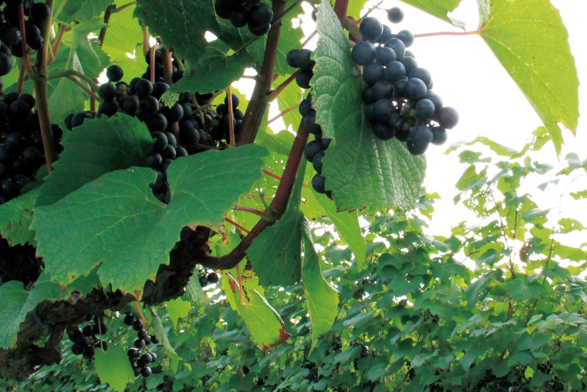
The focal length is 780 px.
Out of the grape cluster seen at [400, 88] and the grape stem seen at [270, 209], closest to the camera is the grape cluster.
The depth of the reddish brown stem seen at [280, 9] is 543 mm.
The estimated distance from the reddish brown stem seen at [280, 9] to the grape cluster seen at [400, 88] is 117 mm.
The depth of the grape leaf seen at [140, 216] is 488 mm.
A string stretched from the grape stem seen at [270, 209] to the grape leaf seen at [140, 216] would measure 109 mm.
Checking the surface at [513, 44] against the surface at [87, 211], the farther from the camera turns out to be the surface at [513, 44].
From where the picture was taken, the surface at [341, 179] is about 483 mm away.
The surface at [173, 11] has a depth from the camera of 543 mm.
